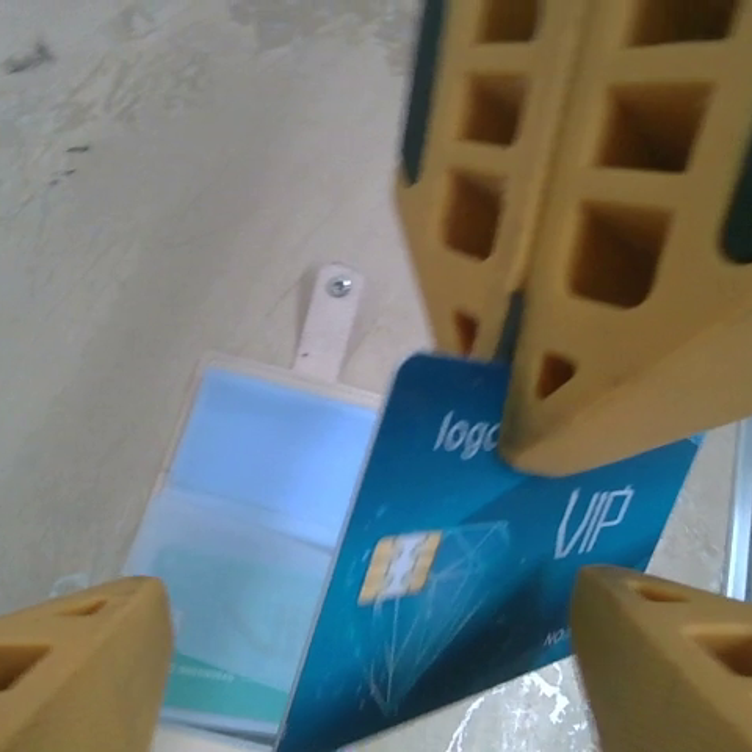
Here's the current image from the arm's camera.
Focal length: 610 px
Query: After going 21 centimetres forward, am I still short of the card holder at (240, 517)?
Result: No.
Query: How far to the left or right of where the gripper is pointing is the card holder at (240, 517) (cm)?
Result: Left: 5.1 centimetres.
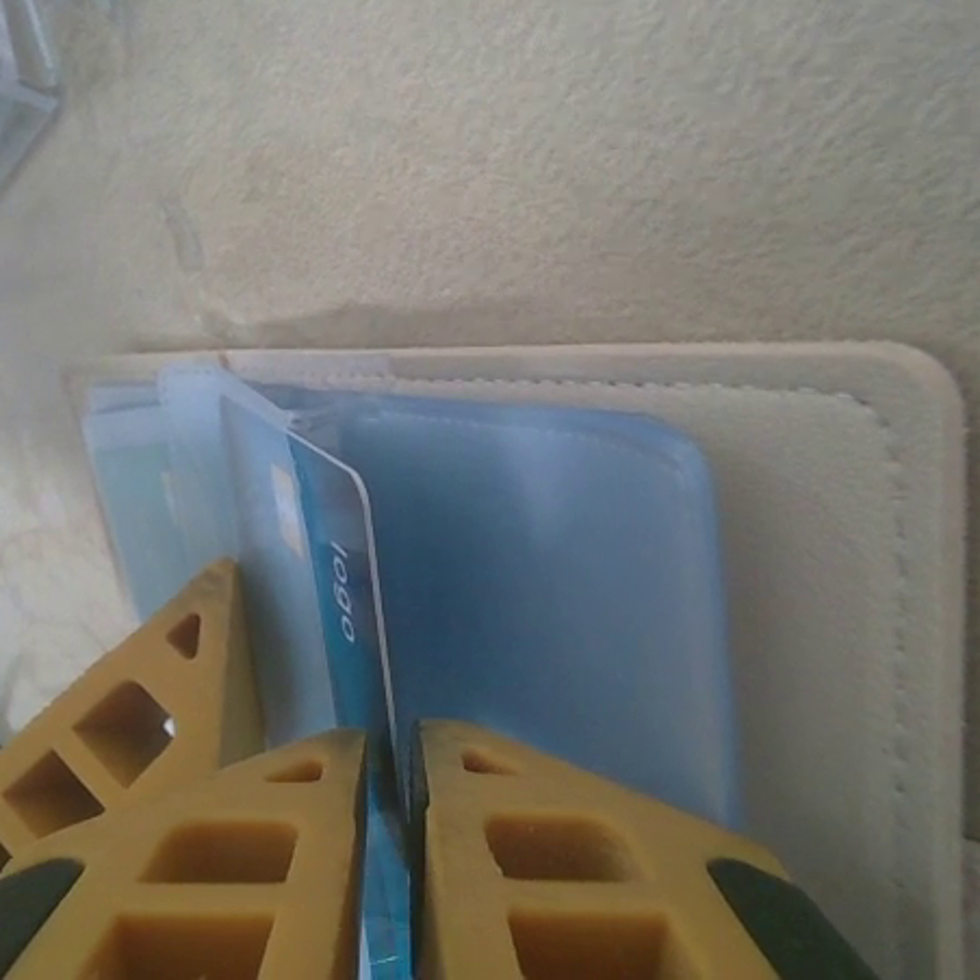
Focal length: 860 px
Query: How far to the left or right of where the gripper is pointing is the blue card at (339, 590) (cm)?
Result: Left: 0.7 centimetres.
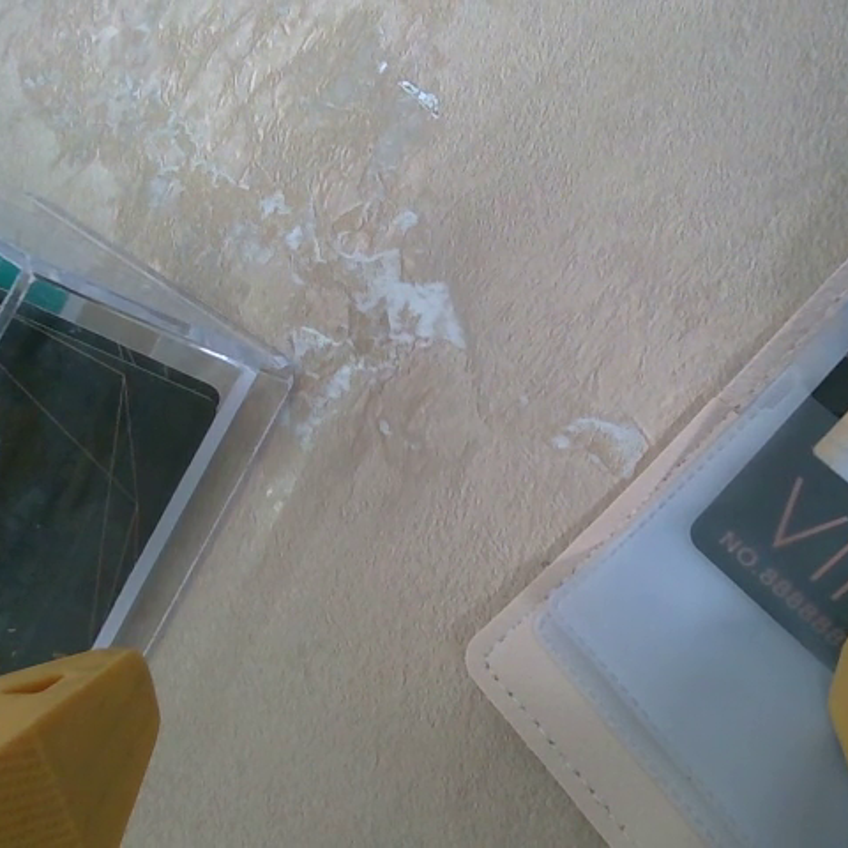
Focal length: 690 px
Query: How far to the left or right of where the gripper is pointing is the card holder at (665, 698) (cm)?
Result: Right: 2.7 centimetres.
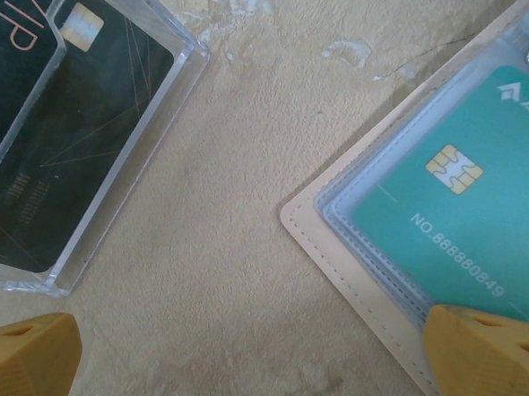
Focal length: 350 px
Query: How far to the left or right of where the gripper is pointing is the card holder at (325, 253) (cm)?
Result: Right: 2.4 centimetres.
